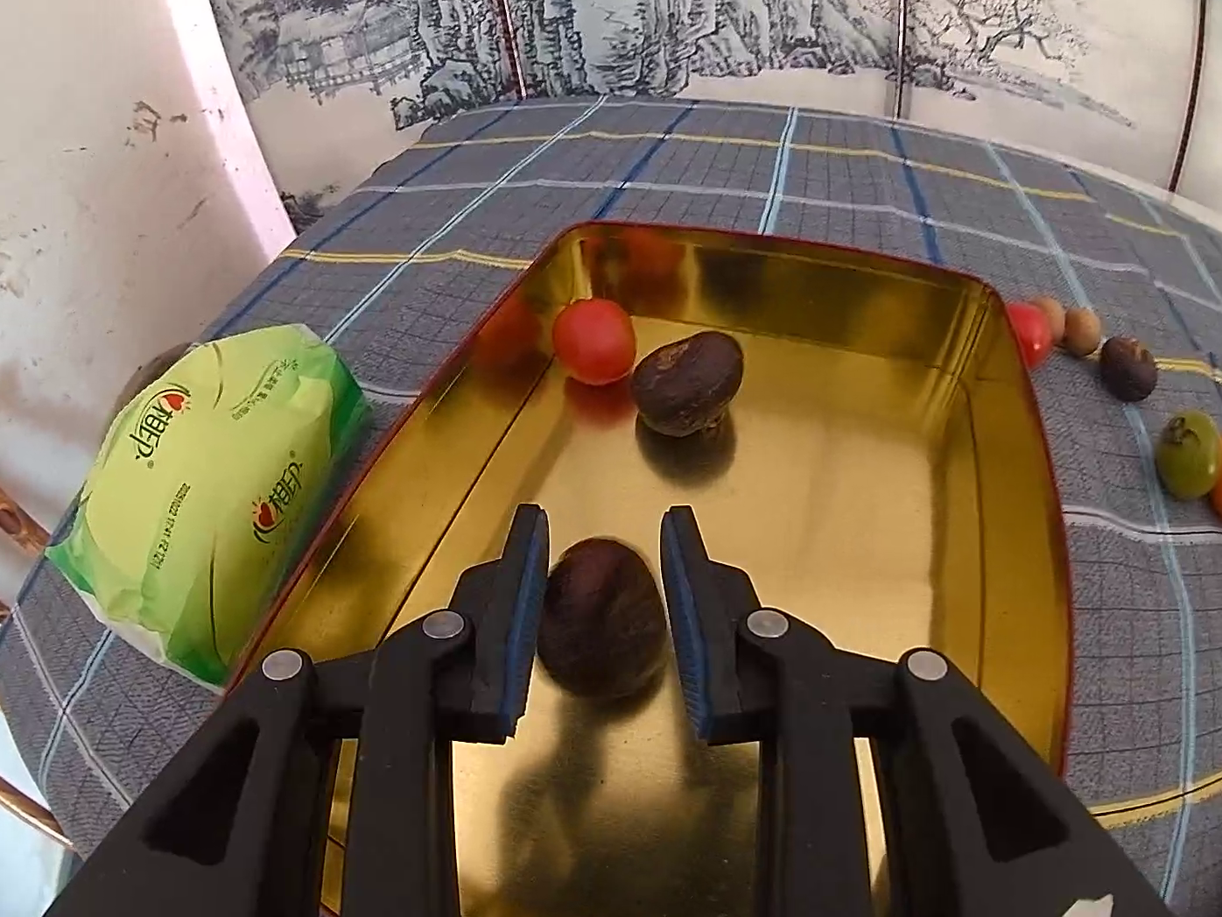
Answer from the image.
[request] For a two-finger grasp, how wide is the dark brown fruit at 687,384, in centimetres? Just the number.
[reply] 4.0
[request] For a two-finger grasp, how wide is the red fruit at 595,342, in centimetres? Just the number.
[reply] 3.2
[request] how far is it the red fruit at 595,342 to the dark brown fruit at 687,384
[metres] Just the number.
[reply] 0.041
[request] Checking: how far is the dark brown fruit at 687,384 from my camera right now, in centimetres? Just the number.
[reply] 17.8
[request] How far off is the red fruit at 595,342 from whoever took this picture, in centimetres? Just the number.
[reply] 20.0
